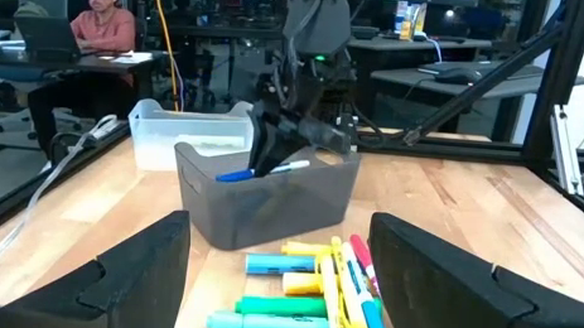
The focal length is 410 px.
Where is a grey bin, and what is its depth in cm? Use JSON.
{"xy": [255, 211], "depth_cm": 42.0}
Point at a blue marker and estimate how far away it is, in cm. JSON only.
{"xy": [262, 264], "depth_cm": 38.8}
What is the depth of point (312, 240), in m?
0.456
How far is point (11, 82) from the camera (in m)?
3.361
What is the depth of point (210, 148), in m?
0.621
